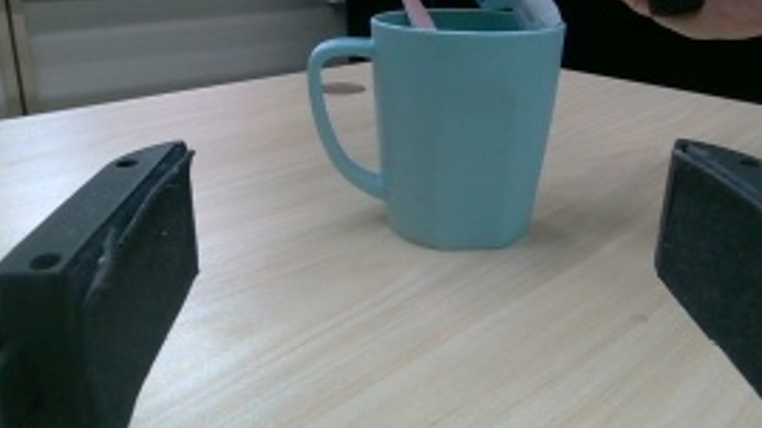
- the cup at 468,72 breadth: 10.7 cm
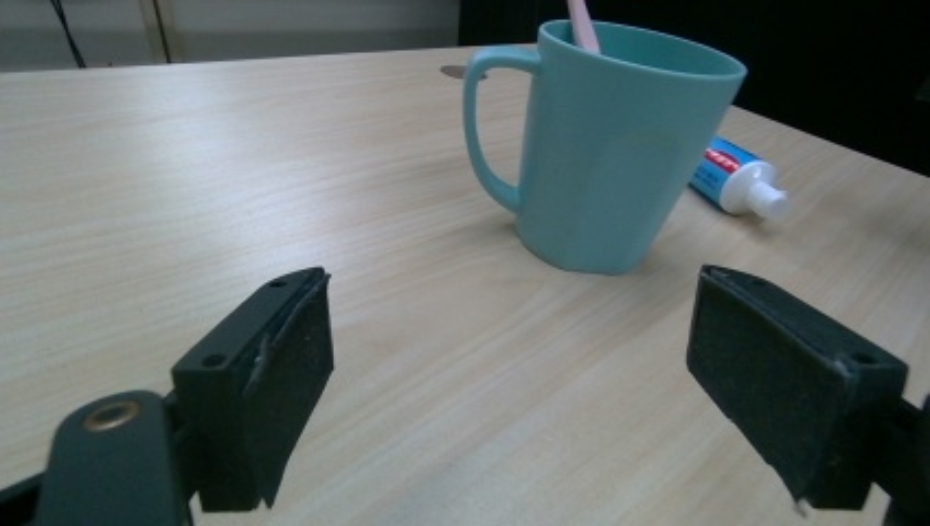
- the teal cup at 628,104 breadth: 10.7 cm
